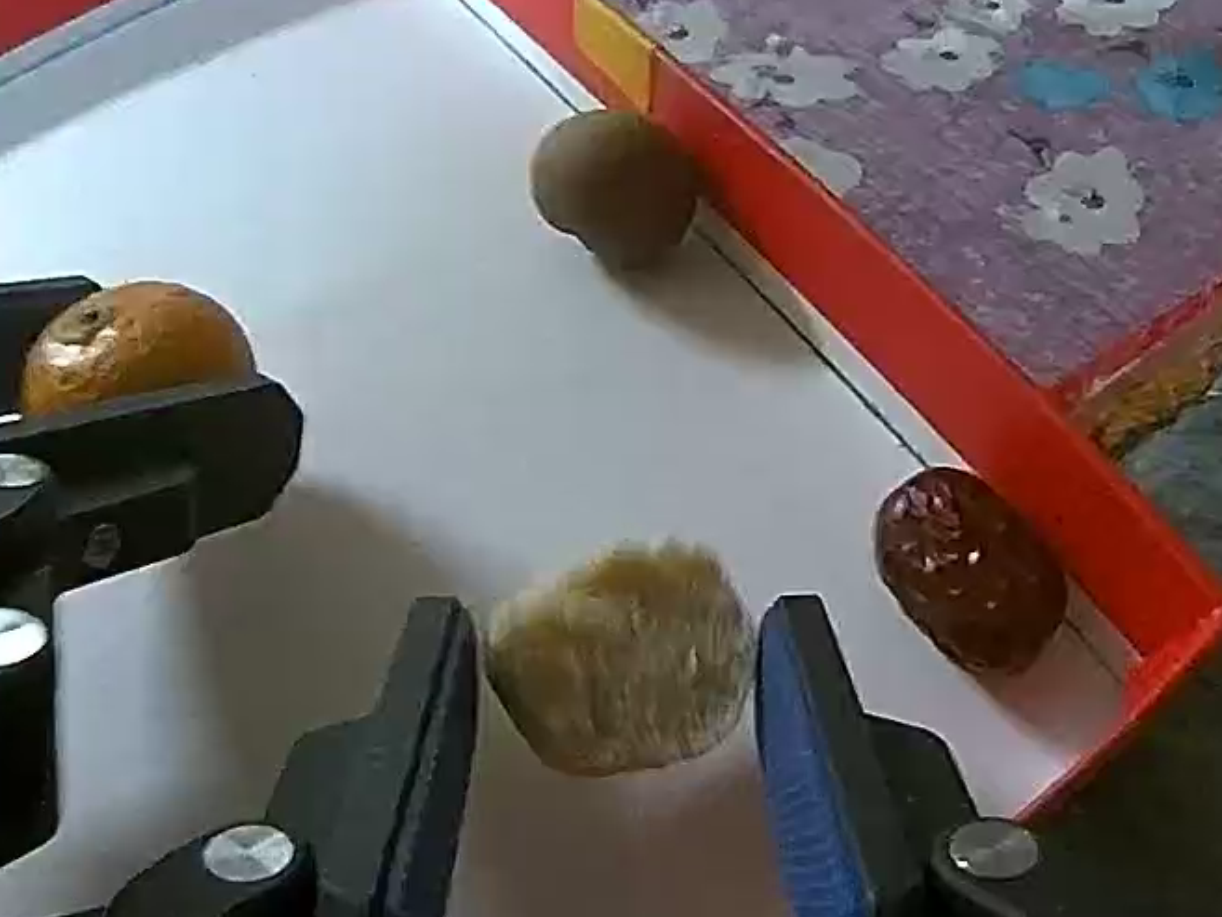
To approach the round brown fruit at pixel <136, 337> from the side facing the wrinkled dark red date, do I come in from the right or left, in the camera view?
Right
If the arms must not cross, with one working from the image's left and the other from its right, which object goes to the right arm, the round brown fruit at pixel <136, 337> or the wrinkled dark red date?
The wrinkled dark red date
